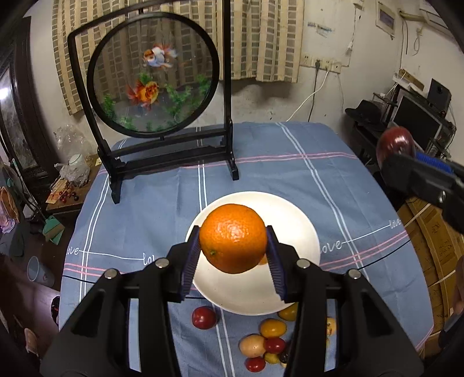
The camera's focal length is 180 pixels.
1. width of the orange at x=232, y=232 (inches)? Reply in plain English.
The orange at x=232, y=232 is roughly 1.6 in across.
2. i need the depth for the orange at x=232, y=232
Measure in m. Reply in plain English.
The range from the camera to the orange at x=232, y=232 is 0.096 m.
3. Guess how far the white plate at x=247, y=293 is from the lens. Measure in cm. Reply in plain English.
From where the picture was taken, the white plate at x=247, y=293 is about 26.9 cm away.
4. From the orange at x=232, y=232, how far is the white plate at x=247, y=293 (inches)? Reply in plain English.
The orange at x=232, y=232 and the white plate at x=247, y=293 sit about 9.5 in from each other.
